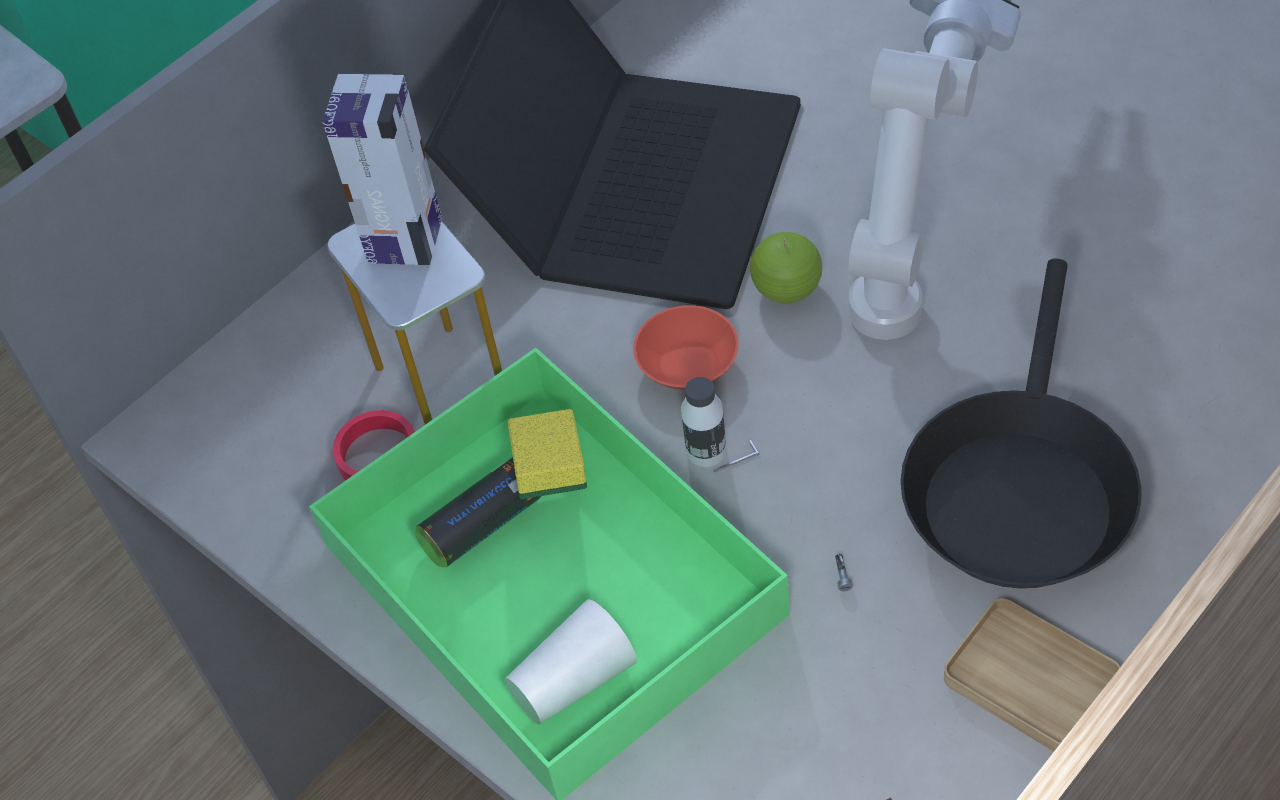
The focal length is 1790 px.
[request] How much distance separates the camera from the bottle at pixel (x=703, y=423)?
A. 1.20 meters B. 1.86 meters
[reply] B
[request] How much distance separates the camera from the sponge at pixel (x=546, y=454)?
A. 1.83 meters B. 7.02 meters C. 3.59 meters
[reply] A
[request] How much distance separates the camera from the bolt at pixel (x=843, y=580)?
A. 2.94 meters B. 1.80 meters
[reply] B
[request] How much distance separates the camera from the point at (x=718, y=662)?
A. 3.30 meters B. 1.75 meters C. 6.20 meters
[reply] B
[request] How much distance separates the camera from the tray at pixel (x=1028, y=672)?
A. 1.08 meters B. 0.67 meters C. 1.73 meters D. 0.42 meters
[reply] C
[request] How much distance separates the camera from the point at (x=1069, y=720)?
A. 1.70 meters B. 0.46 meters C. 0.89 meters
[reply] A
[request] So how far away from us is the point at (x=207, y=698) in this picture?
A. 1.07 meters B. 2.90 meters C. 4.76 meters D. 1.76 meters
[reply] B
[request] camera to the point at (x=645, y=668) distance pls
A. 5.97 meters B. 1.78 meters C. 3.26 meters D. 10.96 meters
[reply] B
